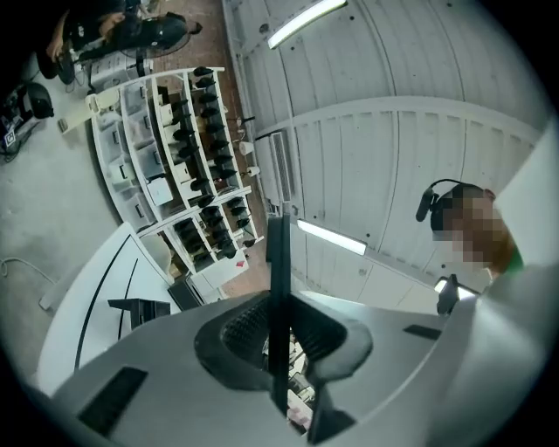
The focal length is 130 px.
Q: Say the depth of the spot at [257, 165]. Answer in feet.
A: 9.2 feet.
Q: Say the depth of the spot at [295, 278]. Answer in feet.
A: 13.8 feet.
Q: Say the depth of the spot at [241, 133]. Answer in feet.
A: 6.8 feet.
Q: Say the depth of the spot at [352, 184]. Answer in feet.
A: 5.8 feet.
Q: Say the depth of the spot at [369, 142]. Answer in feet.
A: 4.3 feet.
